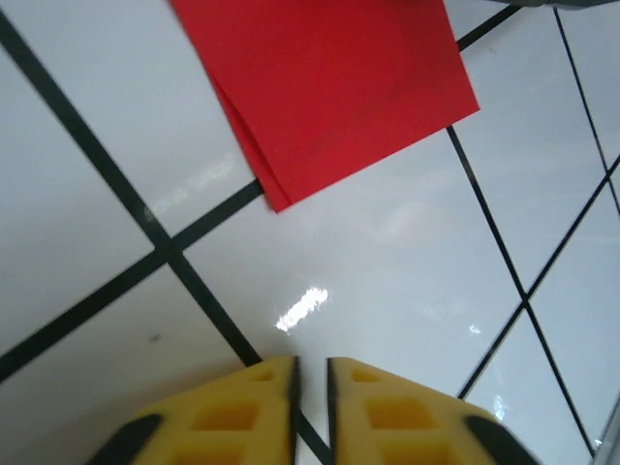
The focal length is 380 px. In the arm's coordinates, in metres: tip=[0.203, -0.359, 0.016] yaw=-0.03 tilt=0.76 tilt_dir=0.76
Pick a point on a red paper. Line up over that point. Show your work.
Red paper: at (327, 86)
Going straight down, the gripper lands at: (299, 367)
Gap right in the picture ≈ 0.009 m
Gap up in the picture ≈ 0.075 m
Picture right, in the arm's axes = (cos(yaw), sin(yaw)) = (cos(-0.03), sin(-0.03)) = (1.000, -0.030)
Picture up, in the arm's axes = (-sin(yaw), cos(yaw)) = (0.030, 1.000)
Move = gap right × picture right + gap up × picture up = 0.009 × (1.000, -0.030) + 0.075 × (0.030, 1.000) = (0.011, 0.075) m
Target = tip + move = (0.203, -0.359) + (0.011, 0.075) = (0.214, -0.284) m
Length of the move = √(0.011² + 0.075²) = 0.076 m
Lined up to begin with (within 0.02 m)? 0.076 ≥ 0.02, so no
